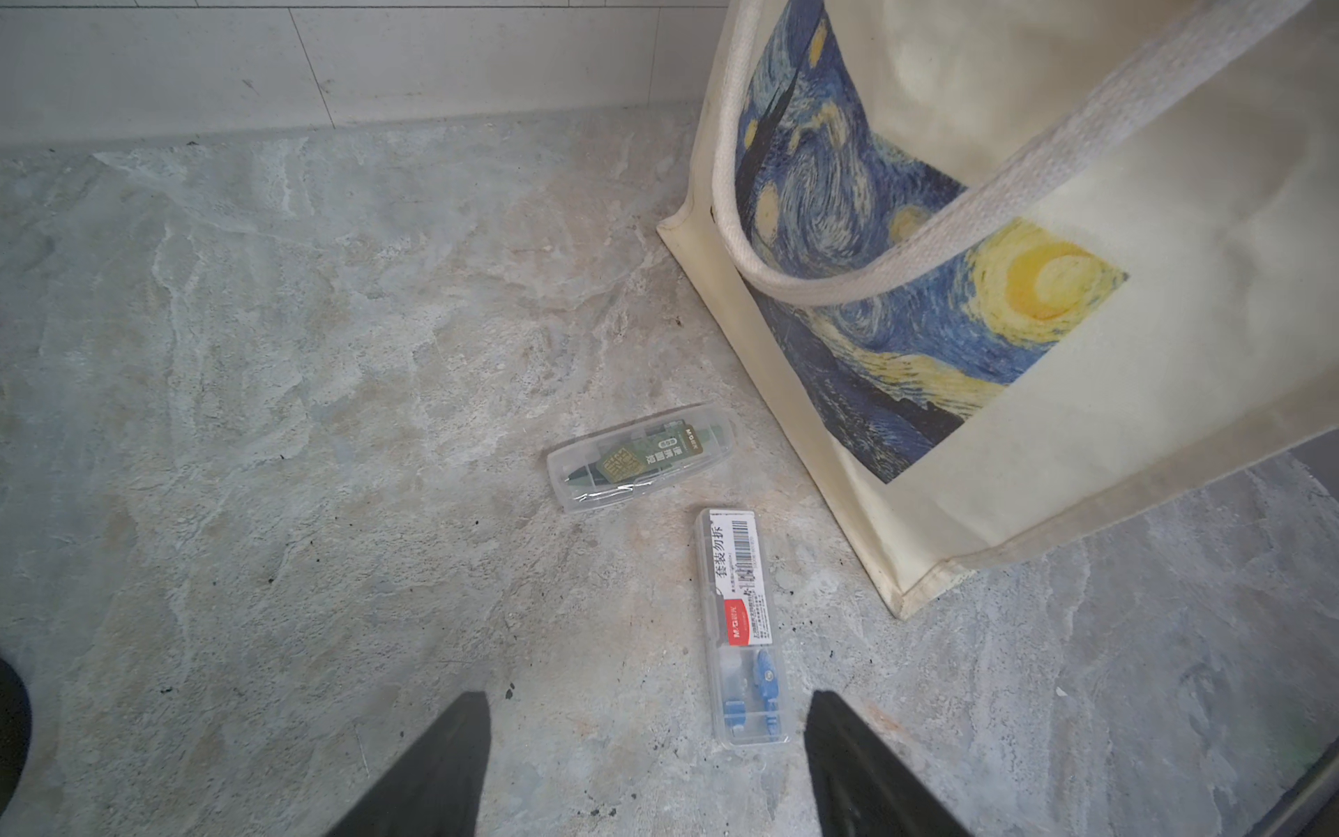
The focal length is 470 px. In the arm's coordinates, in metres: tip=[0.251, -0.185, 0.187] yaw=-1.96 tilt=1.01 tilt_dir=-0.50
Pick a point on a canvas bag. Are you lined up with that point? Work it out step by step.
Canvas bag: pixel (1090, 364)
Where the gripper would land if lowered straight down: (594, 722)
Offset right in the image ~ 0.161 m
Offset up in the image ~ 0.102 m
Image right, in the arm's axes = (cos(yaw), sin(yaw)) = (cos(-1.96), sin(-1.96)) = (-0.379, -0.925)
Image up, in the arm's axes = (-sin(yaw), cos(yaw)) = (0.925, -0.379)
Move = offset right * image right + offset up * image up = 0.161 * (-0.379, -0.925) + 0.102 * (0.925, -0.379) = (0.033, -0.188) m
New position = tip + move = (0.251, -0.185) + (0.033, -0.188) = (0.284, -0.373) m
Length of the move = sqrt(0.033**2 + (-0.188)**2) = 0.191 m
Lined up (within 0.02 m)? 0.191 >= 0.02, so no
